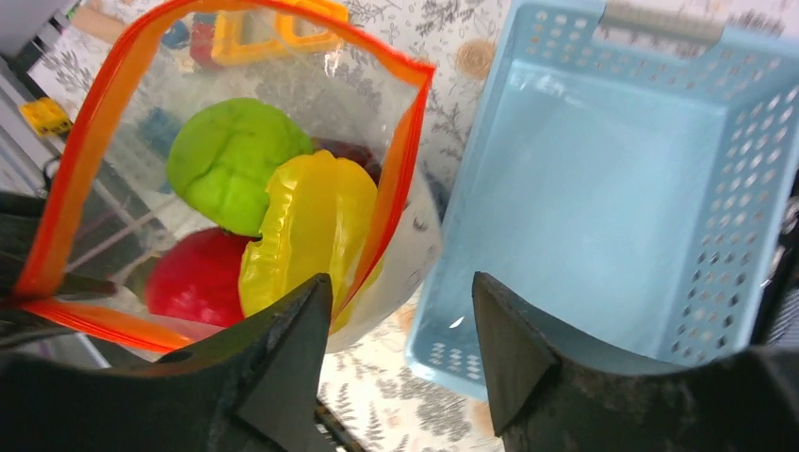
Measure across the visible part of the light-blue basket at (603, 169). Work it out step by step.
True size ≈ 21.1 cm
Edges: (460, 168), (771, 257)
Size in pixels = √((771 - 460)² + (257 - 168)²) = 323 px
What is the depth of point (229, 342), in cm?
8.2
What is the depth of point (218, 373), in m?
0.061
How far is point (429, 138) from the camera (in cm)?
38.7
